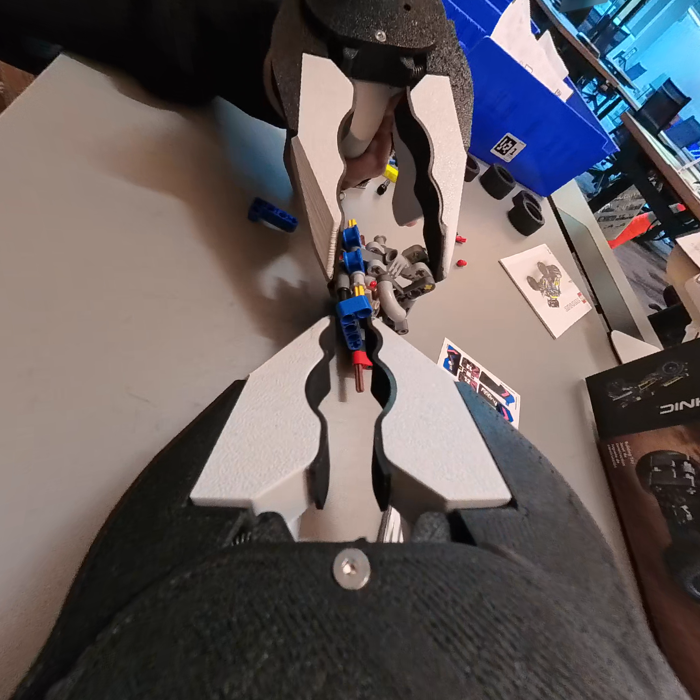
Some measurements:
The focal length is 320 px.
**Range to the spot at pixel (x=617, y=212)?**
2.183 m

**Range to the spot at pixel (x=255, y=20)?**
0.195 m

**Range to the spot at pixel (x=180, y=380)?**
0.148 m

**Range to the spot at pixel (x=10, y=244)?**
0.138 m

